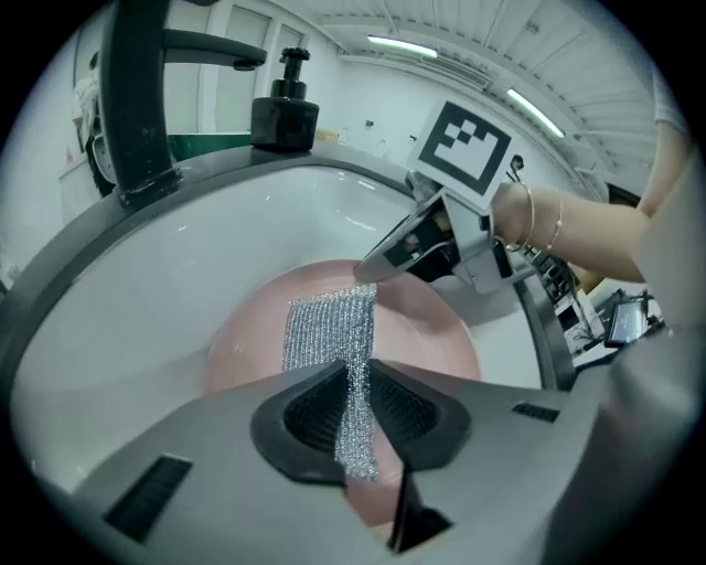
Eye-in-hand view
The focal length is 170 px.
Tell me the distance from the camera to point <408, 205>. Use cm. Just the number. 20.9
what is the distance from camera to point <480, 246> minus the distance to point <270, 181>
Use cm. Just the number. -3.1
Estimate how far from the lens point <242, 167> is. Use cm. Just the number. 11.7
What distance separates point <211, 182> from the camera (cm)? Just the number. 9.6
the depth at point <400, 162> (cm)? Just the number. 332.8
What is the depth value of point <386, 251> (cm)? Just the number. 14.9
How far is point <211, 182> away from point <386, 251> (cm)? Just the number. 16.0
